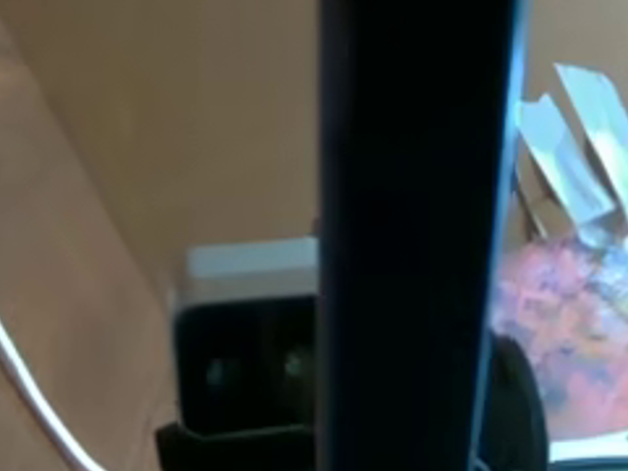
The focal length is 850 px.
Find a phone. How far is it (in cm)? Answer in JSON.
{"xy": [425, 166], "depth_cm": 4.7}
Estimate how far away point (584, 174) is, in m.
0.98
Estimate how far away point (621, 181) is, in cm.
98.5
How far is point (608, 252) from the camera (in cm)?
101.7
